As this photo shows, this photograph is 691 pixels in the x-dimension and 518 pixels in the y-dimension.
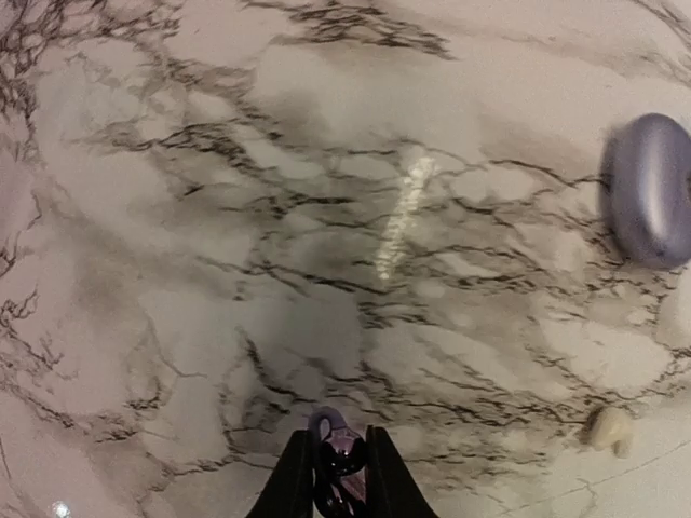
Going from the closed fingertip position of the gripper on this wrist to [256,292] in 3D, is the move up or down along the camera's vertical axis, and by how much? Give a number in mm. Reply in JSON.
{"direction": "up", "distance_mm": 39}

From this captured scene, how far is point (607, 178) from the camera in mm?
124

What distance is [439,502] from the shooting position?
115 mm

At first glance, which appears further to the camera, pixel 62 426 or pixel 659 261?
pixel 62 426

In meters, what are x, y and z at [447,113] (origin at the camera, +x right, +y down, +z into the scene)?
(0.042, -0.053, 0.129)

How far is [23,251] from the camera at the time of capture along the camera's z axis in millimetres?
133

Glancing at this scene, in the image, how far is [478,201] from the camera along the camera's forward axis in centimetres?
12.5

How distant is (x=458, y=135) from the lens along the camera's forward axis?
12.8 cm

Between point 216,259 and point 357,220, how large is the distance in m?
0.051

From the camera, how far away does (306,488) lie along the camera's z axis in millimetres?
70

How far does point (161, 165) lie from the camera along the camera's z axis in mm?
132

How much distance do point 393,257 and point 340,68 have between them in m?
0.076

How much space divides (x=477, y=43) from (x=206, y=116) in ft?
0.378

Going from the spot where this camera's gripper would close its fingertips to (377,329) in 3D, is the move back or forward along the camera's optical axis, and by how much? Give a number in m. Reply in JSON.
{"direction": "forward", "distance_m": 0.029}

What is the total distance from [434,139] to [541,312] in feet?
0.243

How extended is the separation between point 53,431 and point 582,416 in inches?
8.97

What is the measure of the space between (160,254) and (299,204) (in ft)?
0.182

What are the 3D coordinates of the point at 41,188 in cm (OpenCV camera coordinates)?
(-13.8, -3.2, 13.5)

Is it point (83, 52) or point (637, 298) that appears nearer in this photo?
point (637, 298)

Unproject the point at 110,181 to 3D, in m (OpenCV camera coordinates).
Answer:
(-0.093, -0.031, 0.133)

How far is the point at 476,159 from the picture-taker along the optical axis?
12.7 cm

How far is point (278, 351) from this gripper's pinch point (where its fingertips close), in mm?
41

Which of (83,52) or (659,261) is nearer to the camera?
(659,261)

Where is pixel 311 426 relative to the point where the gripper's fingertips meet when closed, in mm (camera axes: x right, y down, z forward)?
(-10, 6, 25)

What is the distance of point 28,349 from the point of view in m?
0.128
